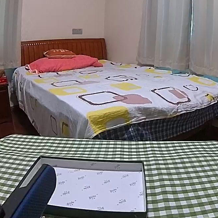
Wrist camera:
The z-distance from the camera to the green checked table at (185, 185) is 0.51 meters.
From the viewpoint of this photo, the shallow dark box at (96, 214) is 0.40 meters away.
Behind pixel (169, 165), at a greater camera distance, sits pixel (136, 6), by 1.92 meters.
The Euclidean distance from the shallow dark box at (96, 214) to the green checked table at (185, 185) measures 0.27 meters.
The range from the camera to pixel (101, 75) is 1.90 meters.
